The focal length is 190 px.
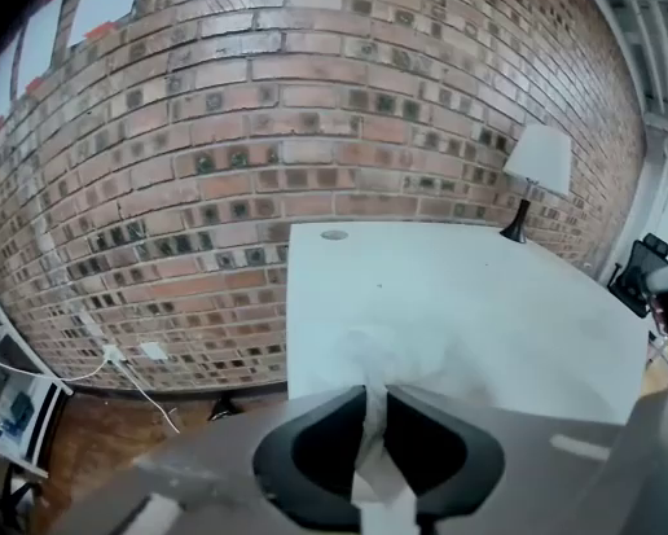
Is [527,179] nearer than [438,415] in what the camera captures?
No

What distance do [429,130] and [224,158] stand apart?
1.598 ft

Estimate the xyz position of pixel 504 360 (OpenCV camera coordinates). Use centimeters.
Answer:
(17.5, 9.5, 14.3)

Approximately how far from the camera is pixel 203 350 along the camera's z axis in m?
0.63

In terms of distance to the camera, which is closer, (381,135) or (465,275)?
(465,275)

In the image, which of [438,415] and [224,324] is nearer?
[438,415]

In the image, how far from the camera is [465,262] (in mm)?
326

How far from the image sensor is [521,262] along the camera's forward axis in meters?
0.34

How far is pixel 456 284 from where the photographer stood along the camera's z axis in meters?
0.26

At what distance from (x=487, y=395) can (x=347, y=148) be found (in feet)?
1.66

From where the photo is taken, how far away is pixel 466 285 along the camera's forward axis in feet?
0.85

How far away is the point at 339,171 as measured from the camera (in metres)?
0.45

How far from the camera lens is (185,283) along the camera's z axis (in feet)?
1.66

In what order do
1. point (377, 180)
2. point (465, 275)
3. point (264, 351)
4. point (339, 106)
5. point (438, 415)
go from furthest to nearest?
point (264, 351)
point (377, 180)
point (339, 106)
point (465, 275)
point (438, 415)

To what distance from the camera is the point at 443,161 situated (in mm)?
460

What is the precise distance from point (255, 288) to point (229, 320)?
0.16 m

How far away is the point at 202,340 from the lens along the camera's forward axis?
1.996 ft

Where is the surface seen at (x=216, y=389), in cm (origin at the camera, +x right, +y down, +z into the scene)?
(-55.2, 53.0, 74.5)

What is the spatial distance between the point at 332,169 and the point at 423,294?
0.36 meters

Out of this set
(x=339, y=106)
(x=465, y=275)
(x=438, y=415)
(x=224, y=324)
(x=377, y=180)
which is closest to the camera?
(x=438, y=415)

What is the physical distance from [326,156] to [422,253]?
0.30 m

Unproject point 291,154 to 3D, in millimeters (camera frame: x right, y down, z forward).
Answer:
(-98, -250, 414)

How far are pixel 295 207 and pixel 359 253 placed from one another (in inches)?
8.67
